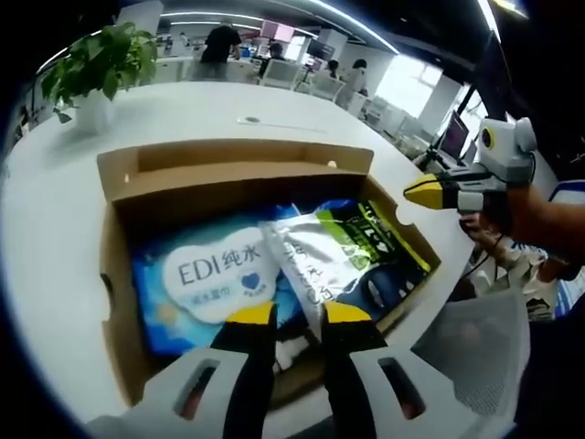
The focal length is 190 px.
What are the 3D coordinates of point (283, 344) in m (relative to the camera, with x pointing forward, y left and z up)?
(0.135, 0.013, -0.104)

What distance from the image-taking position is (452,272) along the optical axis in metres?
0.324

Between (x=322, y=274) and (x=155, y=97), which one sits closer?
(x=322, y=274)

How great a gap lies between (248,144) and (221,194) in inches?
6.65

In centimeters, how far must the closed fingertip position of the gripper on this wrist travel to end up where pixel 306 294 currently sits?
1.0

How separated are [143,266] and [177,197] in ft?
0.237

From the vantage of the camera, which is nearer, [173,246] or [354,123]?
[173,246]

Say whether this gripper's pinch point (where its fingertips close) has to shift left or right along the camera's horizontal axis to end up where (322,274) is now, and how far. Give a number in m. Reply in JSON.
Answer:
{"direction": "right", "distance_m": 0.020}

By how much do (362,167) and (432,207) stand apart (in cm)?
11.8

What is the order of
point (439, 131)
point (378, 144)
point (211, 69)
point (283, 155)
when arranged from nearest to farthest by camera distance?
1. point (283, 155)
2. point (378, 144)
3. point (211, 69)
4. point (439, 131)

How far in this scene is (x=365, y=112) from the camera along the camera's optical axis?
4.046m

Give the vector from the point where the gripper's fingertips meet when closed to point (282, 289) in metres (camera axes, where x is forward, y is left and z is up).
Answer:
(0.038, 0.012, -0.013)

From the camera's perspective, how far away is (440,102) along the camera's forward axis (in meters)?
3.146

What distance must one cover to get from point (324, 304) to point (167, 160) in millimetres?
277

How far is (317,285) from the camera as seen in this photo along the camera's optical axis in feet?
0.450

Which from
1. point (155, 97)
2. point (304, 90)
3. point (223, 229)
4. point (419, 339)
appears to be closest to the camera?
point (223, 229)

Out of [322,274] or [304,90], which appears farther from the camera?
[304,90]

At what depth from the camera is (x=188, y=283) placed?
13.5 cm

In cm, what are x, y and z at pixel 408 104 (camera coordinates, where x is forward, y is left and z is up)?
(383.5, -284.7, 297.7)

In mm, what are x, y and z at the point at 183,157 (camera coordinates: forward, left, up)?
(241, 174, 90)

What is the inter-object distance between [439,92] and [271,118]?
5181mm

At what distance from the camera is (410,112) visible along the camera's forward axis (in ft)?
12.659

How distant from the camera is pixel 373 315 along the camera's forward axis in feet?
0.434

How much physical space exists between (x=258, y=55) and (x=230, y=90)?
2725mm

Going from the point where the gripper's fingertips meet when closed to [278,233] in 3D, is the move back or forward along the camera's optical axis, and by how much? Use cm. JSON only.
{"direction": "forward", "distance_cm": 4.1}

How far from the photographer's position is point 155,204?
0.124 metres

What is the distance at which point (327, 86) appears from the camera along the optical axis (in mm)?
2661
